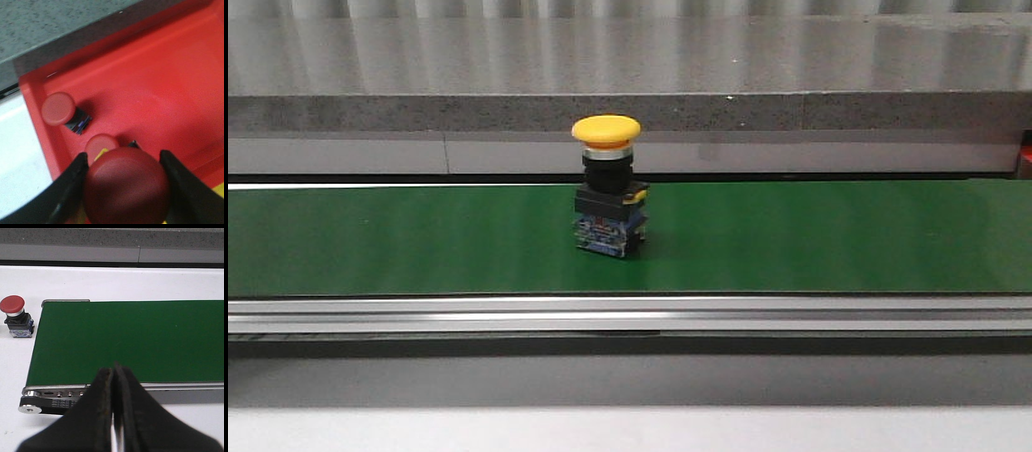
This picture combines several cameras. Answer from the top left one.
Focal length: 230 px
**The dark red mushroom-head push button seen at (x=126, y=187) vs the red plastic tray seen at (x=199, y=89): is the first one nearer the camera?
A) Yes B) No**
A)

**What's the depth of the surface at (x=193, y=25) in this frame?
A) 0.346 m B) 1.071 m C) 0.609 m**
A)

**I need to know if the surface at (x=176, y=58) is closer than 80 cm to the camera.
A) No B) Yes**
B)

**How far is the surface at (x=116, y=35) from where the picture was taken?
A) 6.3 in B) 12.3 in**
B)

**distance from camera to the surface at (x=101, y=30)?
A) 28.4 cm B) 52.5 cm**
A)

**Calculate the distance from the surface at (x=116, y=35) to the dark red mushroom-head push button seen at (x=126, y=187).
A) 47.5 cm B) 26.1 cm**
B)

